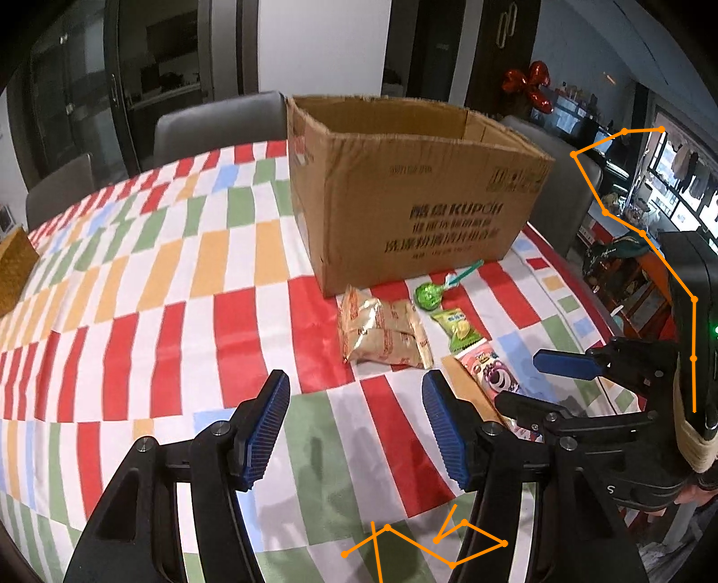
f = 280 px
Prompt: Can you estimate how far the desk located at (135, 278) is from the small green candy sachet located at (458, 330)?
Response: 36.0 cm.

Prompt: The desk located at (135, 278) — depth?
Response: 25.4 cm.

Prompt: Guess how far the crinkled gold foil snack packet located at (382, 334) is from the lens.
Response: 19.6 cm.

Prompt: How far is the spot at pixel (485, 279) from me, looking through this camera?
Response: 28.9 cm.

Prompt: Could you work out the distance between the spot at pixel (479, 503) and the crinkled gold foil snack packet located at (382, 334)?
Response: 14.8 cm.

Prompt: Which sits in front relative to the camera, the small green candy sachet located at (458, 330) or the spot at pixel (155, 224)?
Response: The small green candy sachet located at (458, 330).

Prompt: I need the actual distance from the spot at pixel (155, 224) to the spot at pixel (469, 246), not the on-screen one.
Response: 42.4 cm.

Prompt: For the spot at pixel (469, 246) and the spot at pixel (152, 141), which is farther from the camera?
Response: The spot at pixel (152, 141).

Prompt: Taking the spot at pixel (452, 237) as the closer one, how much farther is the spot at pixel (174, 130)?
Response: 25.1 cm.

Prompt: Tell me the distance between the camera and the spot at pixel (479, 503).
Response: 5.1 cm.

